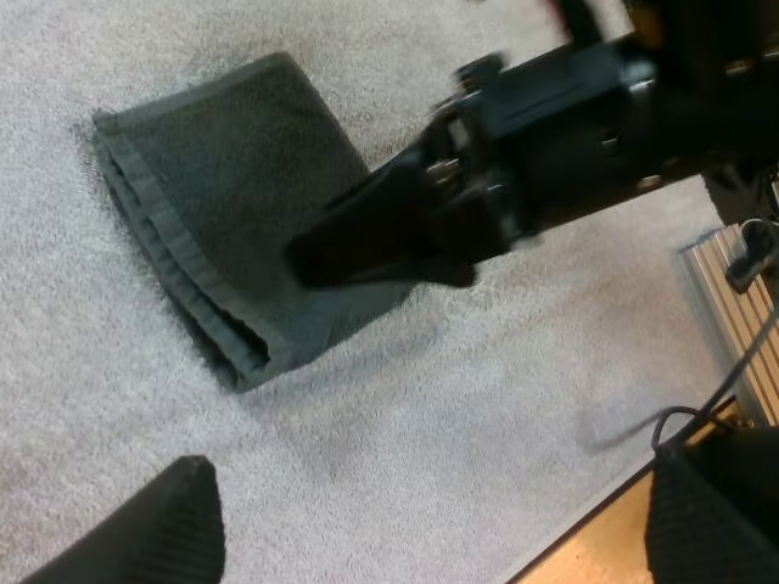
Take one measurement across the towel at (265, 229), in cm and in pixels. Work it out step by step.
Real span ~ 15.5 cm
Endpoints: (186, 90), (331, 345)
Span in the image = sqrt((331 - 186)**2 + (345 - 90)**2) = 293 px
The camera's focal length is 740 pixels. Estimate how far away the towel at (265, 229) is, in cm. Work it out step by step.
Distance from the camera = focal length * real span / span in the image = 740 * 15.5 / 293 = 39.1 cm
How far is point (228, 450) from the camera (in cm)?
36.9
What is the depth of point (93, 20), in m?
0.39
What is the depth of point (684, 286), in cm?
60.5
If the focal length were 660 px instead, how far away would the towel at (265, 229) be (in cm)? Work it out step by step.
Distance from the camera = focal length * real span / span in the image = 660 * 15.5 / 293 = 34.9 cm
